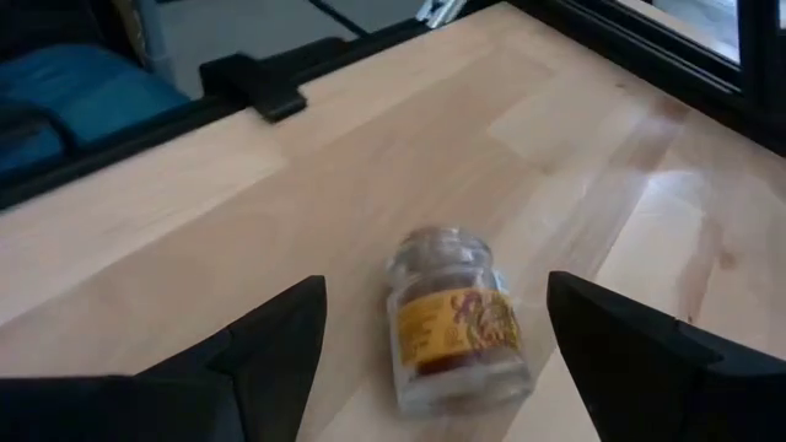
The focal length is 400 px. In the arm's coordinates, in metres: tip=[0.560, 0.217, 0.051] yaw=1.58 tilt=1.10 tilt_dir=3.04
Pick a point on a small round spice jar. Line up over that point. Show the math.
Small round spice jar: at (453, 312)
Where the gripper would land: (420, 310)
Offset right in the picture: about 0.009 m
Offset up in the picture: about -0.002 m
Picture right, in the arm's axes = (cos(yaw), sin(yaw)) = (cos(1.58), sin(1.58)) = (-0.009, 1.000)
Picture up, in the arm's axes = (-sin(yaw), cos(yaw)) = (-1.000, -0.009)
Move = offset right * picture right + offset up * picture up = 0.009 * (-0.009, 1.000) + (-0.002) * (-1.000, -0.009) = (0.002, 0.009) m
New position = tip + move = (0.560, 0.217) + (0.002, 0.009) = (0.562, 0.226) m
Distance to move = sqrt(0.002^2 + 0.009^2) = 0.009 m
Already lined up (within 0.02 m)? 0.009 < 0.02, so yes
